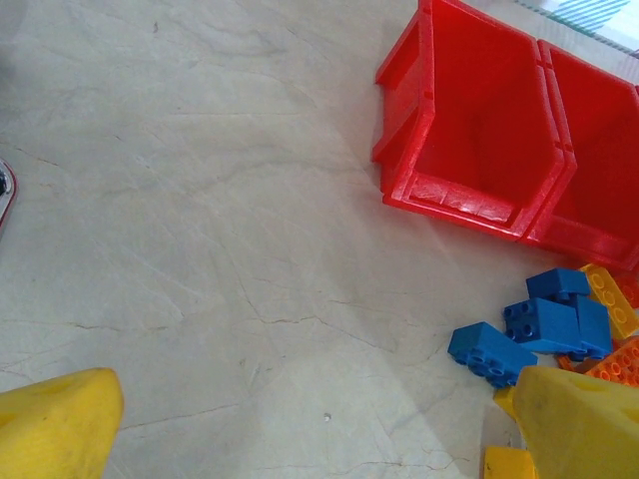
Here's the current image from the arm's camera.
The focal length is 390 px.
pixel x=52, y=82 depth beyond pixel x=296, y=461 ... 3.7 cm.
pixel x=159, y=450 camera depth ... 19.8 cm.
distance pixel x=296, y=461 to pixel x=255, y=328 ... 7.8 cm.
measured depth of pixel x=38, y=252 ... 21.4 cm.
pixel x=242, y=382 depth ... 22.5 cm.
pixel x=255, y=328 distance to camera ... 24.0 cm.
